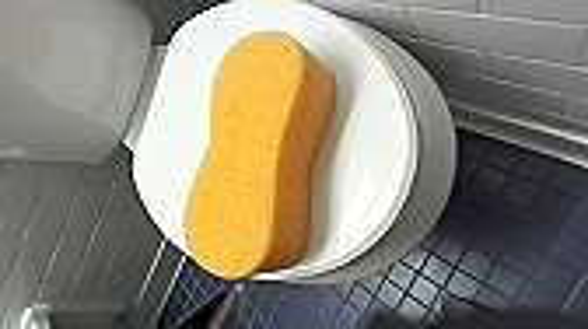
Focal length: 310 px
Input: Measure the sponge at (246, 204) for me, longest side. [cm]
Output: 22.3
Input: For the sponge at (246, 204), is its width over 5 cm? True or false?
Output: True
Input: camera to the sponge at (246, 204) distance pls
[cm]
Output: 27.3
